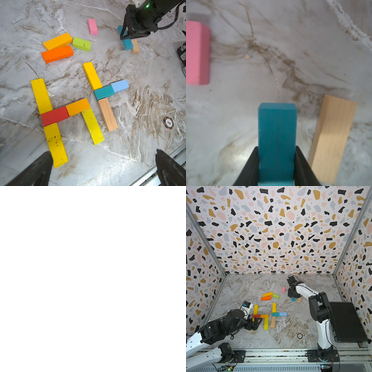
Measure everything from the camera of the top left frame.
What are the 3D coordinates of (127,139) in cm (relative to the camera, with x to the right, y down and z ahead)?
(10.1, 12.8, 29.2)

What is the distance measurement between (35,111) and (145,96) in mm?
345

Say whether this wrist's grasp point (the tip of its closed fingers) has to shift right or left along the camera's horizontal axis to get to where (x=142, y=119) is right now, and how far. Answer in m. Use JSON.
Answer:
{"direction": "right", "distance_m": 0.150}

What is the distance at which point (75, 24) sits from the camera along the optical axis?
41.3 cm

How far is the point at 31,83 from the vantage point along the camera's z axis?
0.957 ft

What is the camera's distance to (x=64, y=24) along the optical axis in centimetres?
40.3

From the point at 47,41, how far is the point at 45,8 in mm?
155

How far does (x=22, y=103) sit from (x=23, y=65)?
0.107 m

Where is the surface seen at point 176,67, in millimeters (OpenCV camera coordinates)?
(380, -107, 438)

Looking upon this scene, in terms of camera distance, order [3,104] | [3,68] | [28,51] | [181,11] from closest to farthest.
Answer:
[3,104] → [3,68] → [28,51] → [181,11]

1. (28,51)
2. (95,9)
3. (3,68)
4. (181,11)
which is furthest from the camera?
(181,11)

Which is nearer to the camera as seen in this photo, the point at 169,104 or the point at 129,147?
the point at 129,147

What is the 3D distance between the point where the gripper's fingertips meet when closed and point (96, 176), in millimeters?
209

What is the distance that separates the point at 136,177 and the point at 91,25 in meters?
0.486

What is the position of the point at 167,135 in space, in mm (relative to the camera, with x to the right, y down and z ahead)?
(246, 133, 316)

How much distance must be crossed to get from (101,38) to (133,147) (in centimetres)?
37.8

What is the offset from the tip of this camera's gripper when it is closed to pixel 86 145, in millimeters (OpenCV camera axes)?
(-25, 74, 178)

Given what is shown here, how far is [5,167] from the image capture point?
9.21 inches

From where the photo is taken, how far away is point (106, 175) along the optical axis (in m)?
0.253

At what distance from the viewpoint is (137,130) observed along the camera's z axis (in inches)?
12.08

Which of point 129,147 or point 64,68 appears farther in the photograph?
point 64,68

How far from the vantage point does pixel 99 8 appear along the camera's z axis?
475mm

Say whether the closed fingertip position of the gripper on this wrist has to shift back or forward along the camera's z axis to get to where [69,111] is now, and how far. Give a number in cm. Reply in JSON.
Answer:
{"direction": "forward", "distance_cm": 18.7}

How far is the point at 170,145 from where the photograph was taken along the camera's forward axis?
0.307 metres

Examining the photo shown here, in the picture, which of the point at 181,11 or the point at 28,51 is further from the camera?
the point at 181,11

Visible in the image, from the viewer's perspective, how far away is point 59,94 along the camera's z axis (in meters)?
0.307

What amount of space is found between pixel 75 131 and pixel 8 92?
0.191 m
